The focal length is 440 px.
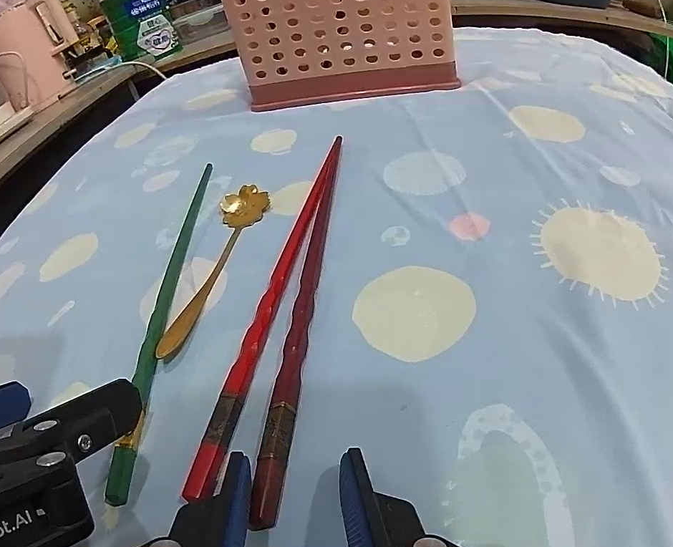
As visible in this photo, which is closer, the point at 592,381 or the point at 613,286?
the point at 592,381

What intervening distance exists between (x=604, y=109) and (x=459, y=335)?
270mm

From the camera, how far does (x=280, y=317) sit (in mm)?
174

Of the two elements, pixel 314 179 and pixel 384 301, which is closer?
pixel 384 301

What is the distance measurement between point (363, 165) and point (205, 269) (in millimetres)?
111

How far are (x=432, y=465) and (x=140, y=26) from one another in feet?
3.072

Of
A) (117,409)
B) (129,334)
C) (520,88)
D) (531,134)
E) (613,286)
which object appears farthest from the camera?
(520,88)

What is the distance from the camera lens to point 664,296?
150 millimetres

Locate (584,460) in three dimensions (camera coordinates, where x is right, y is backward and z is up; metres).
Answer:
(0.075, -0.108, -0.051)

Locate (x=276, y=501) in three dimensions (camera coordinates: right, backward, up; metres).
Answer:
(-0.017, -0.114, -0.065)

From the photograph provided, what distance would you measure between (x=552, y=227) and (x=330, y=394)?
0.427ft

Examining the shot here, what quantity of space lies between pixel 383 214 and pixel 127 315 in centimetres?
13.3

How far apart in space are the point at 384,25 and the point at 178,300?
276 mm

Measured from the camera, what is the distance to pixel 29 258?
0.274 m

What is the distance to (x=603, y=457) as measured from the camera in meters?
0.107

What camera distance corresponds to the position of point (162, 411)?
149 mm

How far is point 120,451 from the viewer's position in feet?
0.434

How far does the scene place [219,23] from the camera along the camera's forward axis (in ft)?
2.916

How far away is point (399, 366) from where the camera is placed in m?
0.147

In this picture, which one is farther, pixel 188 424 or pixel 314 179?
pixel 314 179

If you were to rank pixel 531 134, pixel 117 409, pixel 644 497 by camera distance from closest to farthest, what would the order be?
pixel 644 497 < pixel 117 409 < pixel 531 134

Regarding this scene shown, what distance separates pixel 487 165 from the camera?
23.8cm

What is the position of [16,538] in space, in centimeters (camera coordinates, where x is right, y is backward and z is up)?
(-6.5, -6.1, -5.1)
